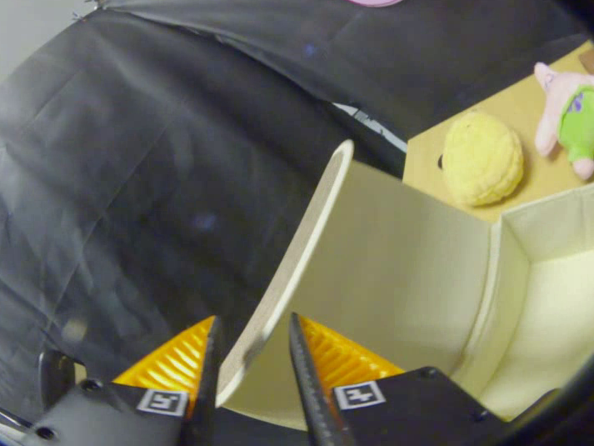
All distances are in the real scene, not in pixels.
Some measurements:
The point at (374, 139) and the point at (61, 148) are 96.3 cm apart.
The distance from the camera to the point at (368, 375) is 9.3 cm.
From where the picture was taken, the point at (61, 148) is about 52.4 cm away.
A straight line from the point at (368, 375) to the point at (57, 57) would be 120.2 cm long.
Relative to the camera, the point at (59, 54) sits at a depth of 49.6 cm.
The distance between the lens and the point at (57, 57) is 49.4 cm.
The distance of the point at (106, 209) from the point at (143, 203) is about 10.6 cm.
